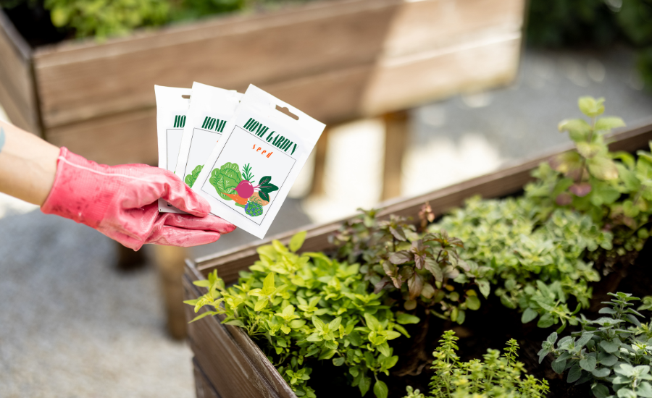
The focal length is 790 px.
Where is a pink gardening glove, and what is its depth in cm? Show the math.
Position in the image: (130, 202)
Edge pixels: (55, 182), (232, 230)
Apparent size = sqrt((232 - 55)^2 + (230 - 182)^2) = 183 px
True size: about 20.6 cm
Distance = focal length * true size / apparent size = 790 * 20.6 / 183 = 88.9 cm
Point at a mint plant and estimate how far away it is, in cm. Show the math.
Position in the image: (413, 265)
Edge pixels: (340, 229), (485, 295)
Apparent size = sqrt((485 - 340)^2 + (295 - 229)^2) = 159 px
True size: about 19.5 cm
Distance = focal length * true size / apparent size = 790 * 19.5 / 159 = 96.9 cm
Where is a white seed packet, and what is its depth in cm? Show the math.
Position in the image: (256, 161)
Edge pixels: (227, 221), (285, 103)
Apparent size = sqrt((285 - 227)^2 + (221 - 103)^2) = 131 px
True size: about 15.4 cm
Distance = focal length * true size / apparent size = 790 * 15.4 / 131 = 92.9 cm
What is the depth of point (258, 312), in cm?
92.5
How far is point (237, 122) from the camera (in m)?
0.930
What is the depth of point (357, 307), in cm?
94.3
